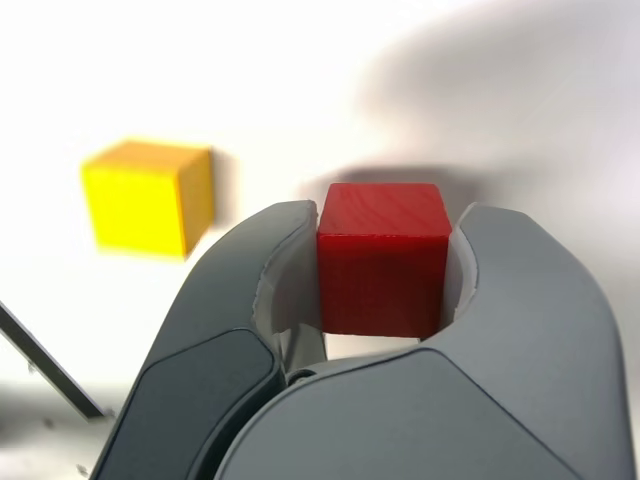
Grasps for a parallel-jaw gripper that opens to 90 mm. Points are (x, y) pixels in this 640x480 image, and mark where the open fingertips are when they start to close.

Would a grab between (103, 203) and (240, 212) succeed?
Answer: Yes

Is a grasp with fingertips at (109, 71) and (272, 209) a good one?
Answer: No

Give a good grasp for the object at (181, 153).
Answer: [[99, 140], [233, 207]]

